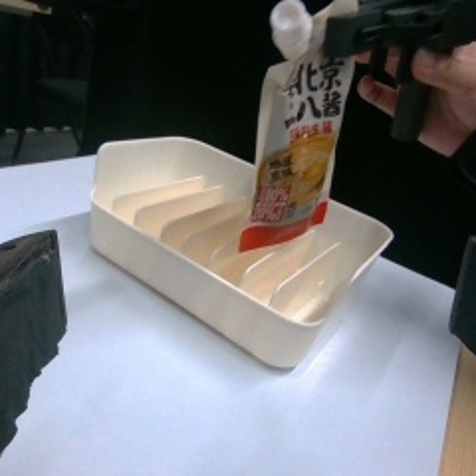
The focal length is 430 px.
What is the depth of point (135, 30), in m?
1.342
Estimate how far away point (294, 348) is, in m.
0.296
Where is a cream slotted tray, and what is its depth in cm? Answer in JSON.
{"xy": [173, 185], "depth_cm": 40.3}
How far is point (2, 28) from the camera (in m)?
1.989
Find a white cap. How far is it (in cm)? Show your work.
Location: (290, 34)
Edges: (272, 29), (312, 29)
Size in pixels = 312 - 272 = 40 px
Physical size: about 2.2 cm
Distance = focal length * physical size / size in pixels = 430 * 2.2 / 40 = 23.7 cm
